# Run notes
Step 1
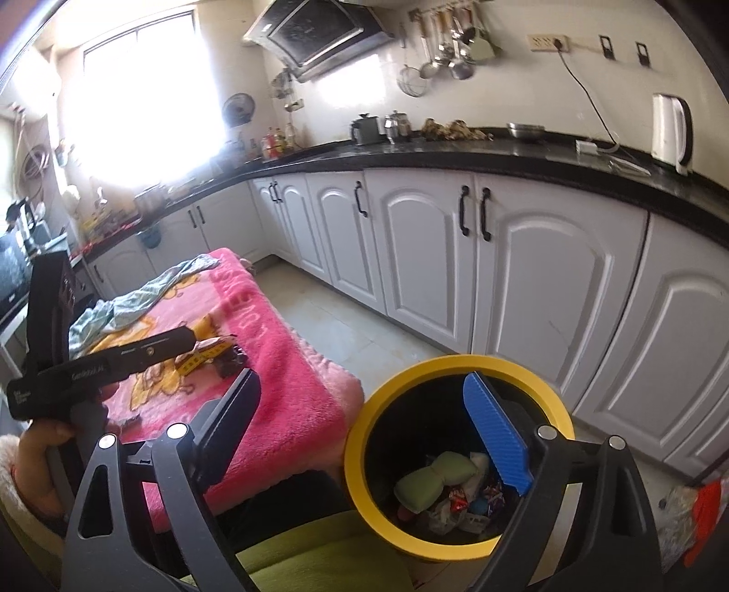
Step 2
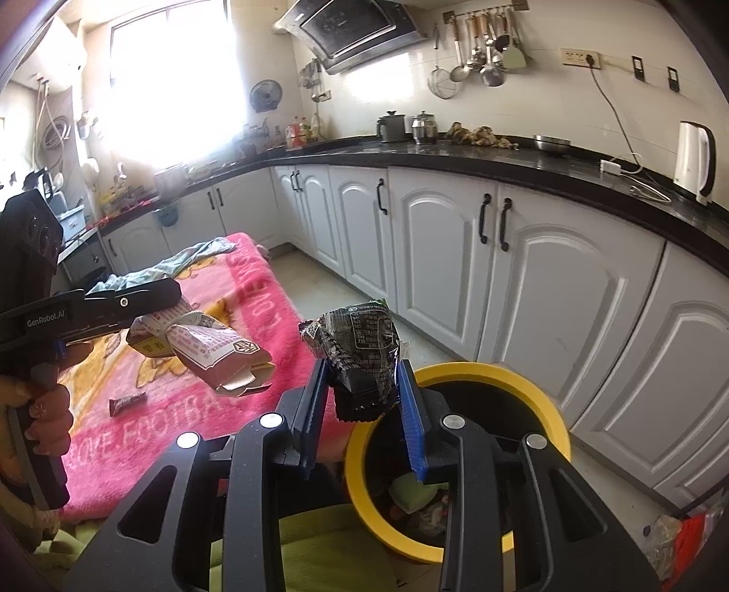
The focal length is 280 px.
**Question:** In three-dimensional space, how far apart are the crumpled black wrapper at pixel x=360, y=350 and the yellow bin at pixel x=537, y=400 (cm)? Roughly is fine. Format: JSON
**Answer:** {"value_cm": 31}

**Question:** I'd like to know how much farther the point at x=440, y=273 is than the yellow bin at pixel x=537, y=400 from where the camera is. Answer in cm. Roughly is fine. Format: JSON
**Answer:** {"value_cm": 54}

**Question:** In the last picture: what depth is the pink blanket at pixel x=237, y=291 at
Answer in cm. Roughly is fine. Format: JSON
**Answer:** {"value_cm": 50}

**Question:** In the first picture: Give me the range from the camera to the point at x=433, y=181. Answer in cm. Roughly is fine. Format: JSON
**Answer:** {"value_cm": 64}

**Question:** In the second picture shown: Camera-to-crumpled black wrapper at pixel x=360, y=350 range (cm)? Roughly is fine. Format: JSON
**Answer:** {"value_cm": 13}

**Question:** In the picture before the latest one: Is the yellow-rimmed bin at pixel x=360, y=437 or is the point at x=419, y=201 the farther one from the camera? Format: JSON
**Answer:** {"value": "point at x=419, y=201"}

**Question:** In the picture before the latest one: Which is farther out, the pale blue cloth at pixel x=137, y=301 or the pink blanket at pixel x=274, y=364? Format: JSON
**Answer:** {"value": "pale blue cloth"}

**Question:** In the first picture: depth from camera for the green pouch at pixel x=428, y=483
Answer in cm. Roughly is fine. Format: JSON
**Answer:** {"value_cm": 36}

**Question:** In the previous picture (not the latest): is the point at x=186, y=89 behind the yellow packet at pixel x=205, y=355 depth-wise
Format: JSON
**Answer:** {"value": true}

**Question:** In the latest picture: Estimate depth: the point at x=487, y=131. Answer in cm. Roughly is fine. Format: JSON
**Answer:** {"value_cm": 84}

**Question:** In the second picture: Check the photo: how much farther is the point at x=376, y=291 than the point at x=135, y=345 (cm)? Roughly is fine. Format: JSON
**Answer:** {"value_cm": 109}

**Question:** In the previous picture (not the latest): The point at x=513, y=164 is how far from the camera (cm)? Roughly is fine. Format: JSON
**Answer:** {"value_cm": 44}

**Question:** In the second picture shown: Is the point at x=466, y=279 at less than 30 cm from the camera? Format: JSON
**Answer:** {"value": false}

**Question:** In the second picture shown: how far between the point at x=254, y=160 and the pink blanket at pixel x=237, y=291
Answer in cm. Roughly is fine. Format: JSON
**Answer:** {"value_cm": 173}

